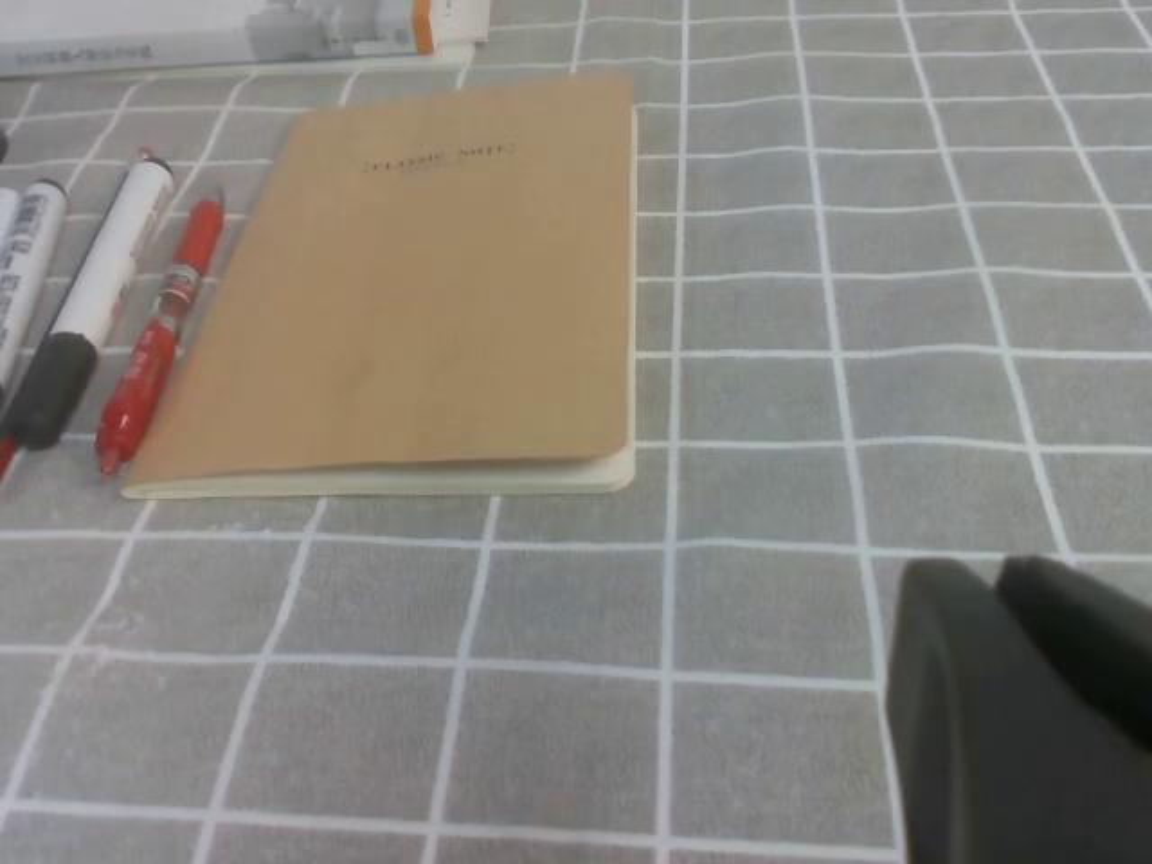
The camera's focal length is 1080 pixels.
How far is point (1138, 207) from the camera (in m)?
0.355
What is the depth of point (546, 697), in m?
0.247
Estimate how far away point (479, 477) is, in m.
0.289
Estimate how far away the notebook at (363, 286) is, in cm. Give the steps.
Actual size ≈ 13.7 cm
Endpoints: (218, 288), (633, 283)
Size in the image = √((633 - 218)² + (288 - 283)²) = 415 px
Distance from the camera = focal length × actual size / size in the image = 1080 × 13.7 / 415 = 35.7 cm
